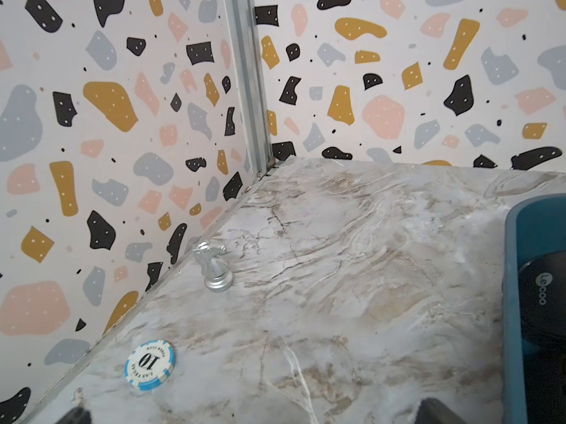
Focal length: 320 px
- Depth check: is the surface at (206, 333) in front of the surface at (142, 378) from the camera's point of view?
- Nope
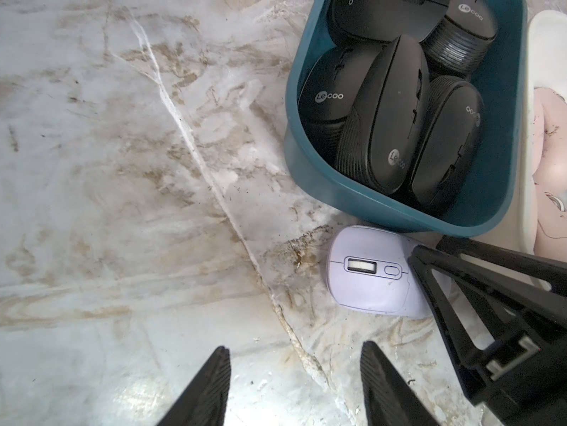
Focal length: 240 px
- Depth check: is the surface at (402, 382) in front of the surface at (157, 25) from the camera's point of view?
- Yep
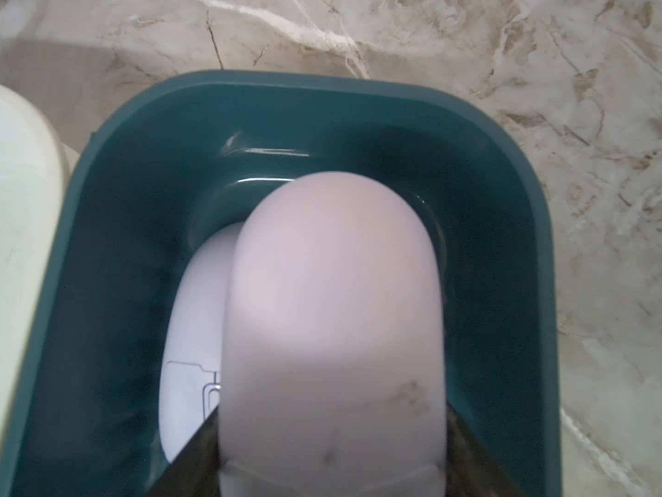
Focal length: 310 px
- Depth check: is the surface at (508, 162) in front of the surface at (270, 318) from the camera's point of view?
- Nope
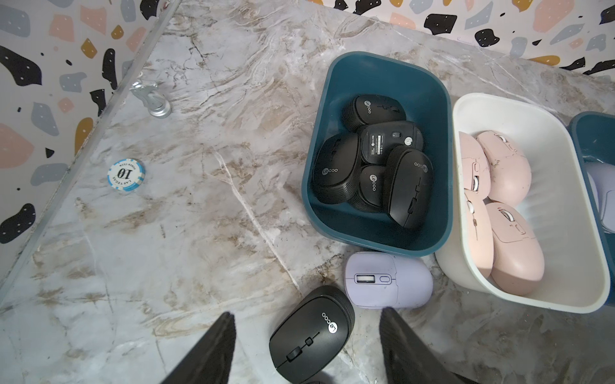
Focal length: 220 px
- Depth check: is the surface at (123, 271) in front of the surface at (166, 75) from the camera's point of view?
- Yep
